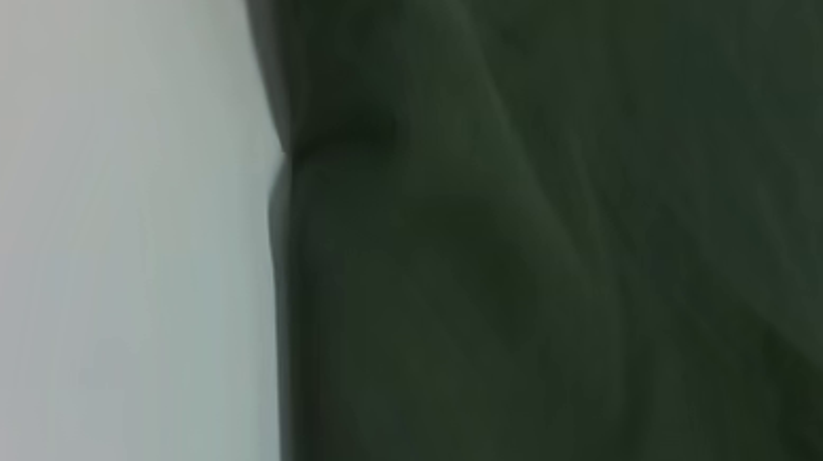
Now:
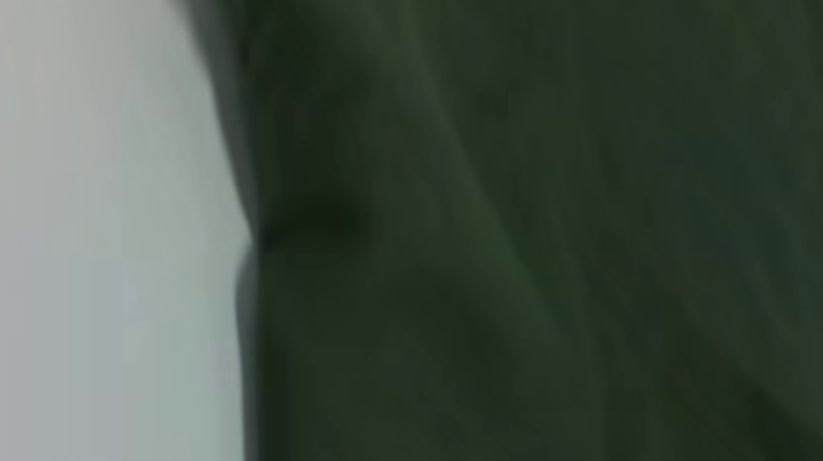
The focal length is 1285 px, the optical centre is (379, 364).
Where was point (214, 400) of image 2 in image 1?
[248, 308]
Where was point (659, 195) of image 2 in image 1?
[675, 137]
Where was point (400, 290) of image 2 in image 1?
[429, 209]
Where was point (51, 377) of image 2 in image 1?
[94, 276]
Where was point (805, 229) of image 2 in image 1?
[815, 178]
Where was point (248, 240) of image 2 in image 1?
[280, 155]
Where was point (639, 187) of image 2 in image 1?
[657, 127]
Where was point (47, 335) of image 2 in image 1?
[90, 235]
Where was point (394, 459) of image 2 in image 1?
[421, 373]
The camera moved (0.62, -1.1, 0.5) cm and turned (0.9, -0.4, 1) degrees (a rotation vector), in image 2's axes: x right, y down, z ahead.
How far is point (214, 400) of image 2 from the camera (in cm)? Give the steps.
In image 1: (248, 308)
Lens distortion: small
With the camera's turn undone = (248, 308) rotated by (-0.9, 0.4, -1) degrees = (256, 330)
Shift in y = 330 - 400 = -70 px
Pixels from centre = 330 - 364 = -34 px
Depth = (focal length * move down - pixels from centre * move ahead) / shift = (1285 * (-1.1) - (-34) * 0.5) / (-70) = (-1413.5 - (-17)) / (-70) = -1396.5 / (-70) = 19.9 cm
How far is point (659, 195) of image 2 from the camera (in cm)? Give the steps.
In image 1: (675, 137)
Lens distortion: small
With the camera's turn undone = (675, 137) rotated by (-0.9, 0.4, -1) degrees = (680, 152)
Shift in y = 152 - 195 = -43 px
Pixels from centre = 152 - 364 = -212 px
Depth = (focal length * move down - pixels from centre * move ahead) / shift = (1285 * (-1.1) - (-212) * 0.5) / (-43) = (-1413.5 - (-106)) / (-43) = -1307.5 / (-43) = 30.4 cm
